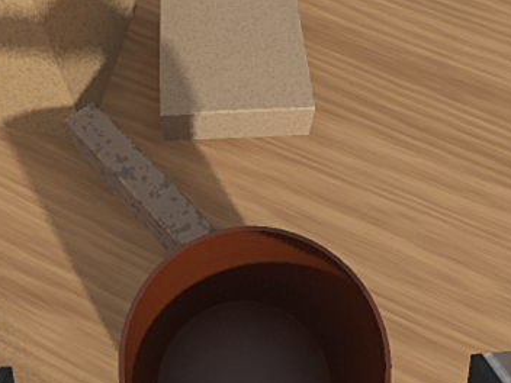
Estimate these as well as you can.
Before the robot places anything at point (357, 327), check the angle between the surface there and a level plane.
roughly 90 deg
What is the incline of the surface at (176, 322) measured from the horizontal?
roughly 87 deg
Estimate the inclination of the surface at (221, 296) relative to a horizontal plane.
roughly 86 deg
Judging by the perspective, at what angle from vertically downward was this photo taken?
roughly 27 deg
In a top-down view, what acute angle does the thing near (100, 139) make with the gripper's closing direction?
roughly 49 deg
